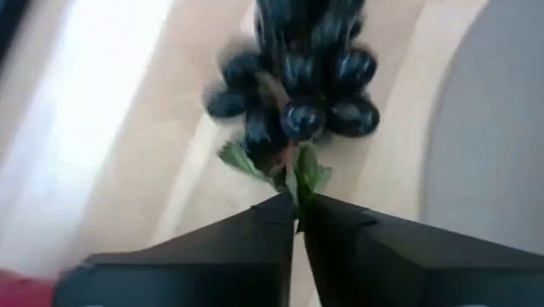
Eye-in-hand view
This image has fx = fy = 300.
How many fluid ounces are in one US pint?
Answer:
16 fluid ounces
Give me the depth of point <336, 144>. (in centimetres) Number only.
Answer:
16.8
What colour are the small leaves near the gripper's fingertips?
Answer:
Green
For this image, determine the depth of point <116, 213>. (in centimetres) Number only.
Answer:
18.4
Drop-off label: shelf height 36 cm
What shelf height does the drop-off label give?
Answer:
The label gives a shelf height of 36 cm.
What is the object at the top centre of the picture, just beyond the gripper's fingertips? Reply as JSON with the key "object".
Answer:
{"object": "bunch of dark grapes"}
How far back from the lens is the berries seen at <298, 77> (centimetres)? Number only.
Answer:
12.7
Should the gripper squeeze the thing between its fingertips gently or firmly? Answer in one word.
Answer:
Gently
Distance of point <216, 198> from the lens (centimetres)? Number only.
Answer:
17.5
